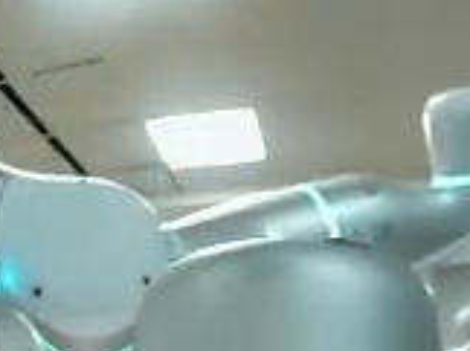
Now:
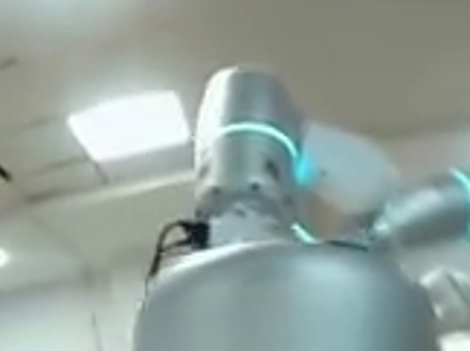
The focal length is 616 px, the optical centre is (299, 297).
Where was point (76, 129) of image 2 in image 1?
[154, 134]
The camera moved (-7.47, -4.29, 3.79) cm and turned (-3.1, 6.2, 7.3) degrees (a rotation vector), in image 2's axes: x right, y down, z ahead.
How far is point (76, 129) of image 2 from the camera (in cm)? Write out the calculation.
In image 1: (154, 134)
Lens distortion: too large to triangulate
Depth: about 306.8 cm
